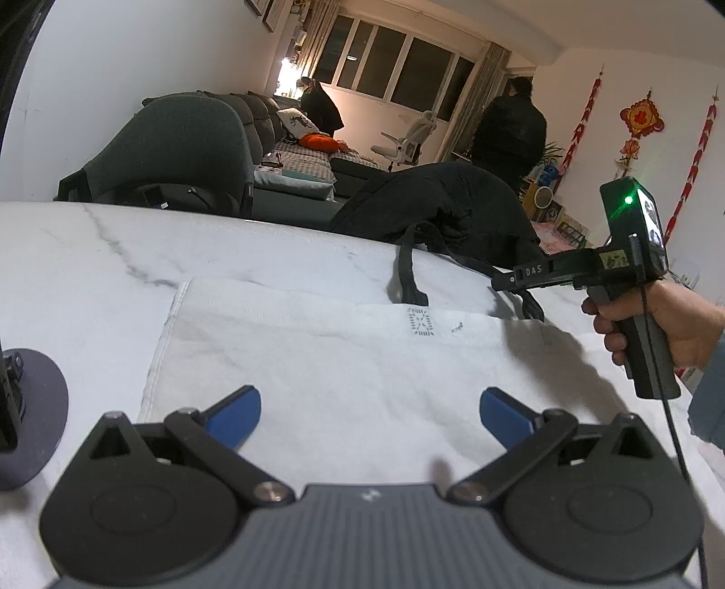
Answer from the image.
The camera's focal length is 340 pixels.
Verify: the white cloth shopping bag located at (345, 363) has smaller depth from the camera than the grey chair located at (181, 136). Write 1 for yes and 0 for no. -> 1
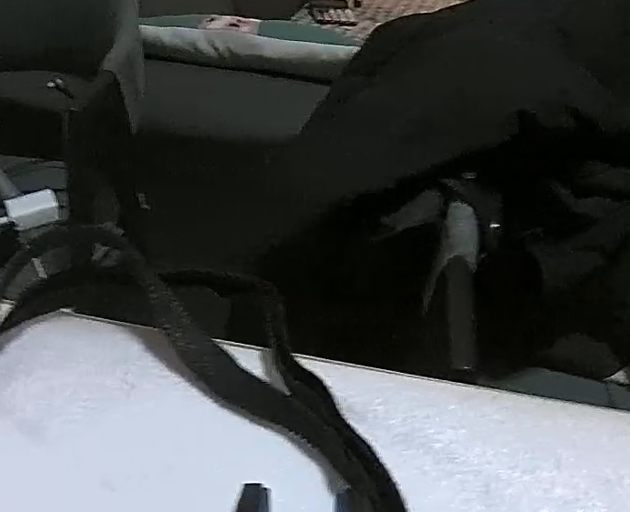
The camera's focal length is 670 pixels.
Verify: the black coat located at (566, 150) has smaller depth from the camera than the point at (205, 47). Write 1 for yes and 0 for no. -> 1
